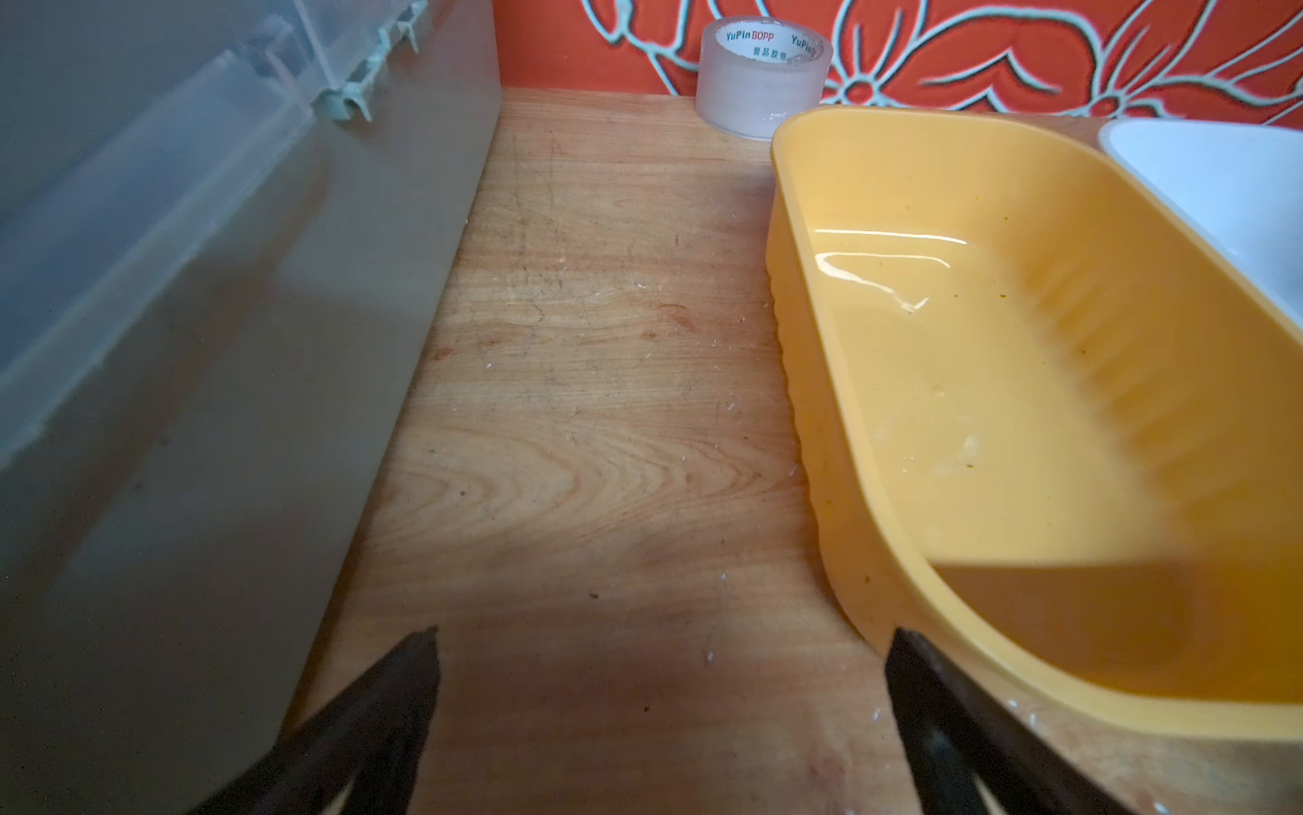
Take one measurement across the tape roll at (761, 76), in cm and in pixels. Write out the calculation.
True size ≈ 9.2 cm
Edge pixels: (699, 69), (824, 88)
Apparent size = √((824 - 699)² + (88 - 69)²) = 126 px
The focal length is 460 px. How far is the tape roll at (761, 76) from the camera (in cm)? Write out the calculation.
Depth = focal length × true size / apparent size = 460 × 9.2 / 126 = 33.6 cm
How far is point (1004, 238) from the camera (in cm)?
25.4
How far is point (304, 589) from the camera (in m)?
0.129
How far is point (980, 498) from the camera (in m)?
0.176
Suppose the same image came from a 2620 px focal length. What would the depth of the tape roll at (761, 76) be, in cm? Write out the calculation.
Depth = focal length × true size / apparent size = 2620 × 9.2 / 126 = 191.3 cm
